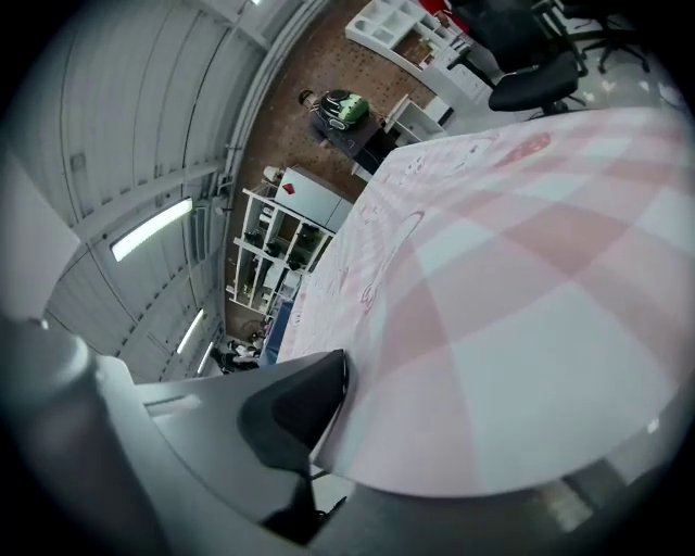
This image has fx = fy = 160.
Checking: how far is the spot at pixel (265, 262) from my camera right now? I need it in metres. Reply in plain English. That's 2.99 m.
Need depth of the spot at pixel (248, 274) from the camera. I need it in metres. Reply in plain English. Depth: 3.49 m.
Now determine: the spot at pixel (261, 142) or the spot at pixel (239, 261), which is farther from the camera? Reply in plain English. The spot at pixel (239, 261) is deeper.
Check whether the distance from the camera to the spot at pixel (214, 268) exceeds 8 m. Reply YES or NO. NO.
